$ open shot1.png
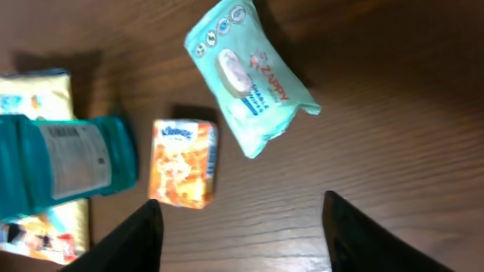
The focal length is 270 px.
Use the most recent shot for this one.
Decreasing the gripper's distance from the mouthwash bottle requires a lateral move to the left.
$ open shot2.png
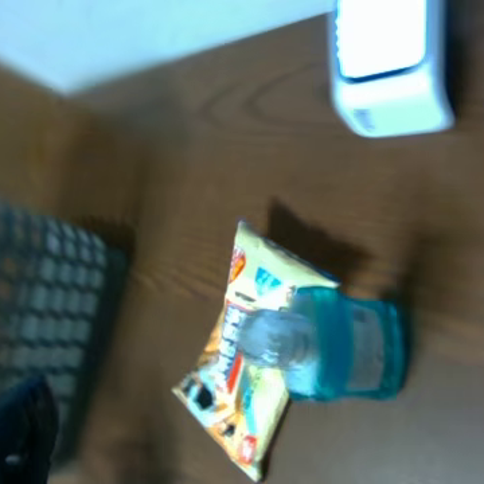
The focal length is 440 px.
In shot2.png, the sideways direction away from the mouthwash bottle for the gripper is left.
